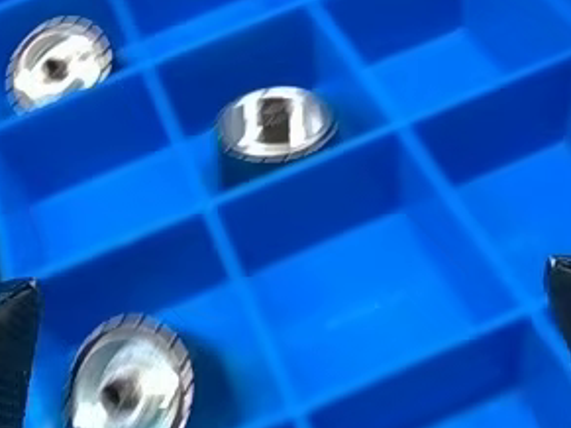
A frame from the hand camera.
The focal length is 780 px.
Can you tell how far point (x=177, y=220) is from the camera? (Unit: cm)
That's 19.4 cm.
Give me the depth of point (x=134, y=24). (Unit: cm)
Point (x=134, y=24) sits about 24.7 cm away.
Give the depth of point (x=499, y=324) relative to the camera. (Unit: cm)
Looks like 17.0 cm.
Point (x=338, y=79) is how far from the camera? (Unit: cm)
It's 22.9 cm away.
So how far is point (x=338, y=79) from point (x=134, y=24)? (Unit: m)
It's about 0.070 m.
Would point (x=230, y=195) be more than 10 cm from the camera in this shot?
yes
